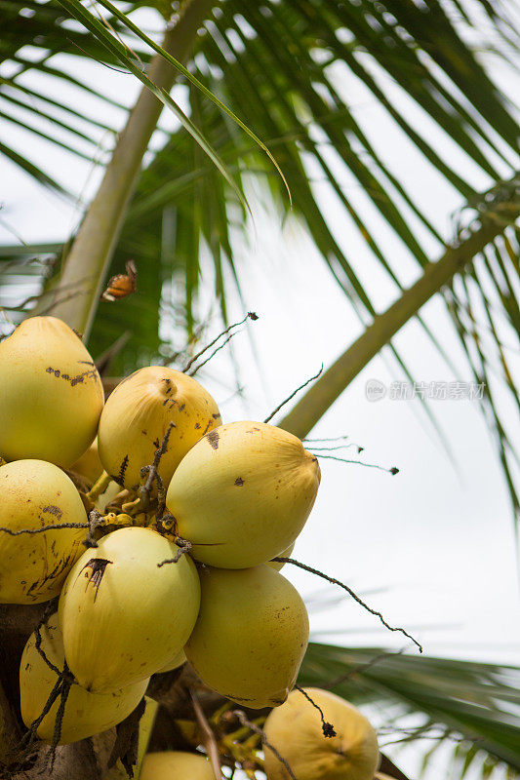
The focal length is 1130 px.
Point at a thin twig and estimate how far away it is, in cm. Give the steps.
Location: (348, 591)
Edge pixels: (274, 558), (420, 645)
Span in the image = sqrt((420 - 274)^2 + (645 - 558)^2) = 170 px
Physical span: about 22.4 cm
Distance from the camera = focal length * physical span / span in the image = 1130 * 22.4 / 170 = 148.9 cm
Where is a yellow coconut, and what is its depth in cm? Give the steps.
Location: (127, 609)
Edge pixels: (88, 689), (162, 537)
Span in the image = sqrt((162 - 88)^2 + (689 - 537)^2) = 169 px
Physical span: about 20.3 cm
Distance from the camera = focal length * physical span / span in the image = 1130 * 20.3 / 169 = 135.7 cm
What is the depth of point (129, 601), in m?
1.339
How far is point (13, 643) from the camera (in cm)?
158.9
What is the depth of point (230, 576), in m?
1.453
